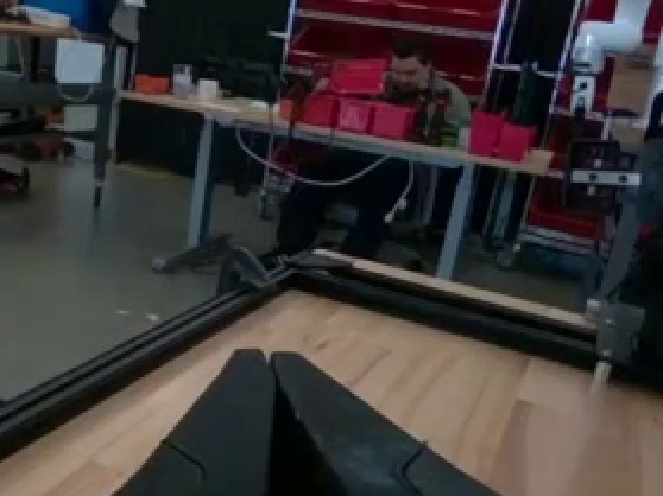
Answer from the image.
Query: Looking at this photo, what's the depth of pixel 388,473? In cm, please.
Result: 7 cm
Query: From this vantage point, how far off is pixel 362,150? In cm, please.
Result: 320 cm
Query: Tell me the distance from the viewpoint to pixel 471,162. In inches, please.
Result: 122 in
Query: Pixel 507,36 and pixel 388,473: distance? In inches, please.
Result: 167 in
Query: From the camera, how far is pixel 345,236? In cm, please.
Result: 374 cm
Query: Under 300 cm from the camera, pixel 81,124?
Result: No
